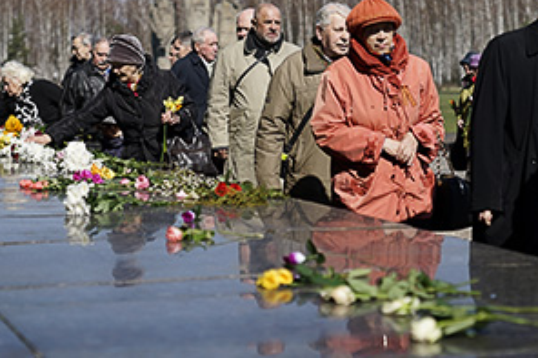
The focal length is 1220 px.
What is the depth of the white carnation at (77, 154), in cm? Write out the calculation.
Endpoints: (61, 157), (94, 157)
Real size: about 21.2 cm
Size in pixels = 94 - 61 = 33 px
Depth = focal length * real size / size in pixels = 1220 * 21.2 / 33 = 783.8 cm
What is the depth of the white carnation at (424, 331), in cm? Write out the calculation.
Endpoints: (409, 330), (442, 330)
Real size: about 9.0 cm
Size in pixels = 442 - 409 = 33 px
Depth = focal length * real size / size in pixels = 1220 * 9.0 / 33 = 332.7 cm
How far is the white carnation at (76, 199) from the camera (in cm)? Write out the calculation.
Endpoints: (77, 182), (77, 216)
Real size: about 17.0 cm
Size in pixels = 216 - 182 = 34 px
Depth = focal length * real size / size in pixels = 1220 * 17.0 / 34 = 610.0 cm
